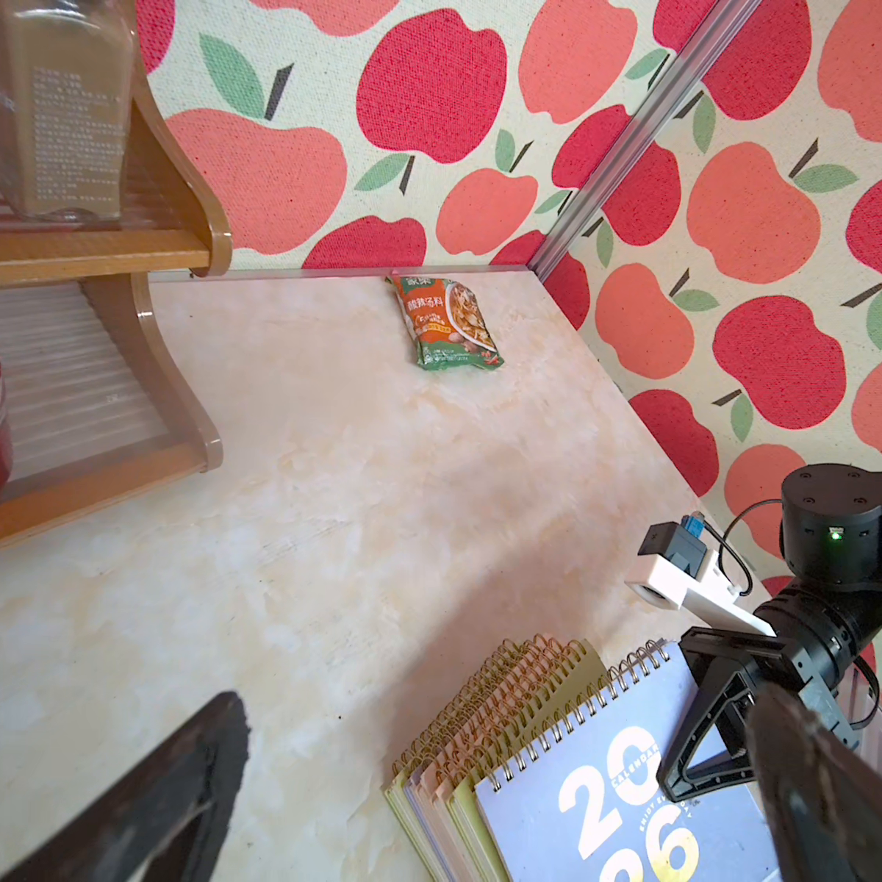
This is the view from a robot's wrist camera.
Q: How should I move, left or right, to get my gripper in line with the top lilac calendar at 594,811?
A: Right
Q: Please tell me how far I should go up or down in the gripper frame to center on the top lilac calendar at 594,811. Roughly is fine.
A: Down 207 mm
